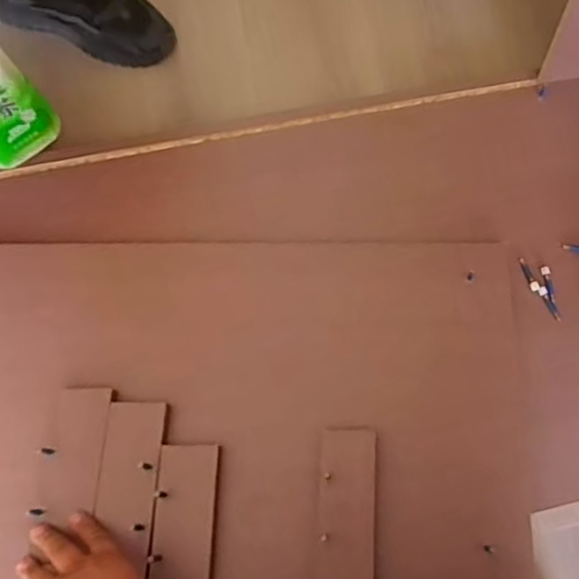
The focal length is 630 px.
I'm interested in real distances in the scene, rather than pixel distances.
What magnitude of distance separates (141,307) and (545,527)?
1.861ft

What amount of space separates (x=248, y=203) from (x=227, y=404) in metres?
0.254

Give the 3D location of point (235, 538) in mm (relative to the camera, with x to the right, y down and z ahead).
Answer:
(-54, 264, 695)

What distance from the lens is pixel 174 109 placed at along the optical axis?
101.2 cm

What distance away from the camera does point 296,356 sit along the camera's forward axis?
76.2cm

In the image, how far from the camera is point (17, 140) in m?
0.732

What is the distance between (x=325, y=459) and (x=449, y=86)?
636mm

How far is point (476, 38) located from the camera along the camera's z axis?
1.021 meters

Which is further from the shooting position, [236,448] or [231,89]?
[231,89]

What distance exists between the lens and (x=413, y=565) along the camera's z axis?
668 millimetres

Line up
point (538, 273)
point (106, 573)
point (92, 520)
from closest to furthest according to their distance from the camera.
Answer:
1. point (106, 573)
2. point (92, 520)
3. point (538, 273)

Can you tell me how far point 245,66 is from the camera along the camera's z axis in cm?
104.5

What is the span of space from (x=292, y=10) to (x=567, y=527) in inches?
35.51

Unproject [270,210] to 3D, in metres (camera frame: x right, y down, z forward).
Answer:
(-0.021, -0.100, 0.817)

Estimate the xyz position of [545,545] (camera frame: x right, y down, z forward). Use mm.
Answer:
(319, 320, 753)

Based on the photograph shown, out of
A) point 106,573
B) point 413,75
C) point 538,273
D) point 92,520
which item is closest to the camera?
point 106,573

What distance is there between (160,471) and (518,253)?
498 mm

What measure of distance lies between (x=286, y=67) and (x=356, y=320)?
0.487 meters

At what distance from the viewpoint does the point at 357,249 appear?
793 millimetres

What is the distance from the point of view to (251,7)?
3.579 feet

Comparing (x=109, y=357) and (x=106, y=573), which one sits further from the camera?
(x=109, y=357)

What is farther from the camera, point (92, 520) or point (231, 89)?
point (231, 89)

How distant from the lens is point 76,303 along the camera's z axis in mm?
809
